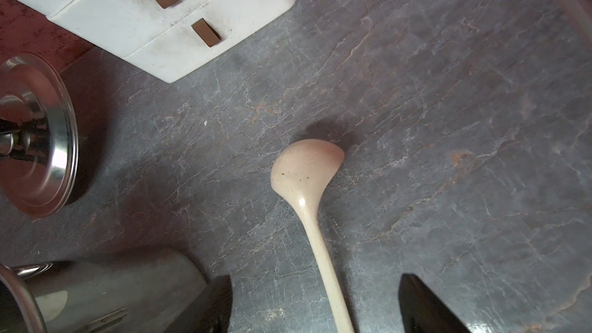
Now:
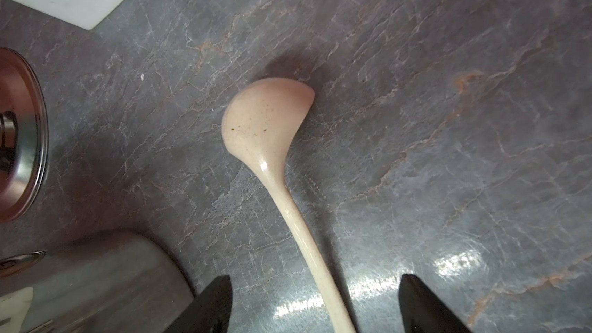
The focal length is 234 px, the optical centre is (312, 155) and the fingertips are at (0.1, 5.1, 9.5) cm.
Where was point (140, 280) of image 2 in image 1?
[171, 295]
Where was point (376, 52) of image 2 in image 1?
[392, 128]
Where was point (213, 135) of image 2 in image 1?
[257, 175]
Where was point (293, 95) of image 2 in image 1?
[329, 153]
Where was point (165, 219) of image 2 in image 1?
[204, 241]
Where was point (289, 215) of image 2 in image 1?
[317, 246]
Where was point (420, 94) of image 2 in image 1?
[424, 162]
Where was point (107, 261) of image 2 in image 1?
[144, 274]
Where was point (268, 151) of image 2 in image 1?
[307, 193]
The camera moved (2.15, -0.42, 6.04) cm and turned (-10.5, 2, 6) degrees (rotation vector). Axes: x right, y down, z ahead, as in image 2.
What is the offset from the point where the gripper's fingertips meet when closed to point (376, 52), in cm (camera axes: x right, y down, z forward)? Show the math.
In image 1: (392, 128)
Lens distortion: small, but non-square pixels can throw off triangulation
Depth ≈ 20.4 cm
Right of the camera ≈ 5.6 cm
Down from the camera ≈ -8.4 cm
Offset = (right, down, depth) − fingertips = (5.6, -8.4, 20.4) − (0.1, 5.1, 9.5) = (5.5, -13.5, 10.9) cm
Between the fingers? no
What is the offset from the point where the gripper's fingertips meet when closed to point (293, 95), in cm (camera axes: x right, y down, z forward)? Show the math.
In image 1: (329, 153)
Lens distortion: small
Without the rotation = (329, 153) rotated by (10.5, -2, -6) degrees = (318, 108)
Shift in x = 318 − 293 = 25 px
Pixels from centre = 318 − 312 = 6 px
Depth = (focal length × move right − pixels from centre × move ahead) ÷ shift = (234 × 2.15 − 6 × 6.04) ÷ 25 = (503.1 − 36.24) ÷ 25 = 466.86 ÷ 25 = 18.7 cm
Right of the camera ≈ -1.5 cm
Down from the camera ≈ -4.5 cm
Offset = (right, down, depth) − fingertips = (-1.5, -4.5, 18.7) − (0.1, 5.1, 9.5) = (-1.6, -9.6, 9.2) cm
Between the fingers? no
